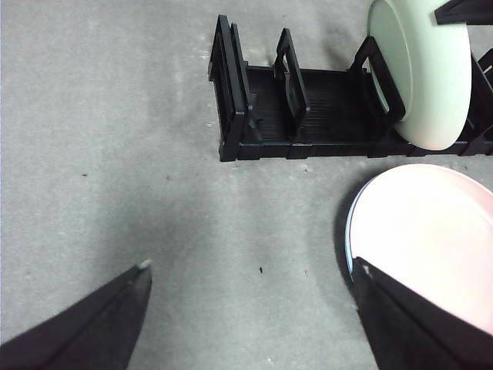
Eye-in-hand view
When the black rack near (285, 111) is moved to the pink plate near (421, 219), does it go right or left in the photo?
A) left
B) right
B) right
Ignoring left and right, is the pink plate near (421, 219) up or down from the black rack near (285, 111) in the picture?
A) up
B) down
B) down
